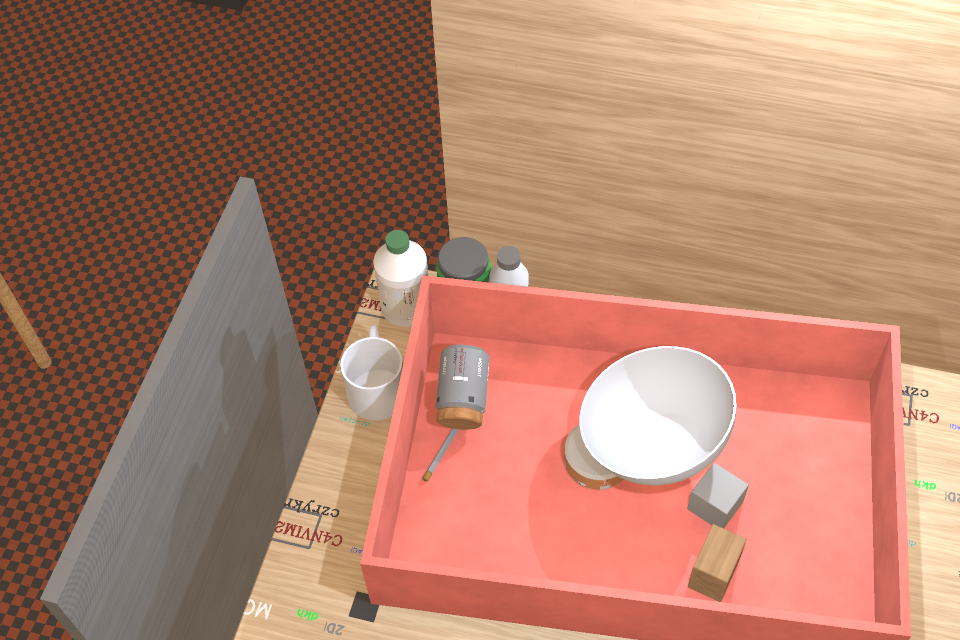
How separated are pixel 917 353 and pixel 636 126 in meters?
0.70

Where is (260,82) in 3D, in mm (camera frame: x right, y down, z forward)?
(-539, -583, 3113)

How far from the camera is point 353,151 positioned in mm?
2979

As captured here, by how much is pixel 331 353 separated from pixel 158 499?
105.6 centimetres

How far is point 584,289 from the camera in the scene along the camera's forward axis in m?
2.35

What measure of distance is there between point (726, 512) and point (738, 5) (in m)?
0.69

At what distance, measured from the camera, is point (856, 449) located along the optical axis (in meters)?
1.61

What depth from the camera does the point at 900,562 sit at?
1.40 m

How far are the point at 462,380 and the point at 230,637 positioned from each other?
726mm

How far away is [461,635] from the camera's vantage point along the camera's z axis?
1.49 m

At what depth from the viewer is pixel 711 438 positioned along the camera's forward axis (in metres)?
1.54

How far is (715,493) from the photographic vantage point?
59.98 inches

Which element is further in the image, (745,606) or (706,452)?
(706,452)

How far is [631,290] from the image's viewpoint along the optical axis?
2310mm

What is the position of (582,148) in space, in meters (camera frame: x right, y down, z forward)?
(0.164, -0.274, 2.028)

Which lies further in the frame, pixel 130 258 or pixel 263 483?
pixel 130 258
